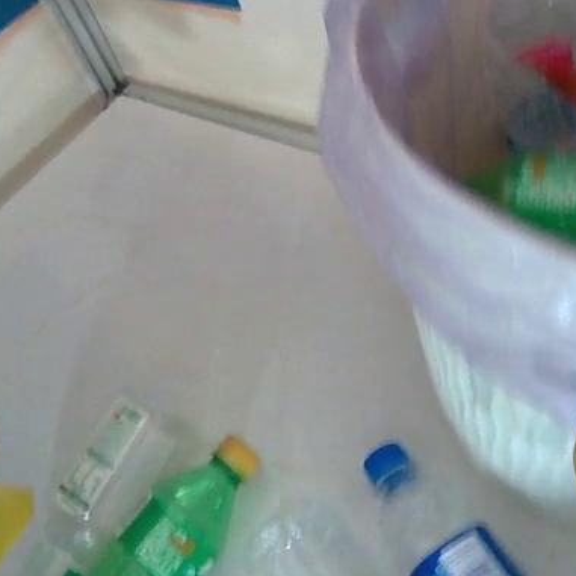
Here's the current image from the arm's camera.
Input: Suppose the green bottle at (174, 540) gets towed away from the blue-capped bottle at (439, 549). Which side of the green bottle at (174, 540) is at the front, right or left?
Output: Left
Input: If the blue-capped bottle at (439, 549) and the green bottle at (174, 540) traded places, would the green bottle at (174, 540) then be on the right or left of the blue-capped bottle at (439, 549) in the photo?
Output: Right
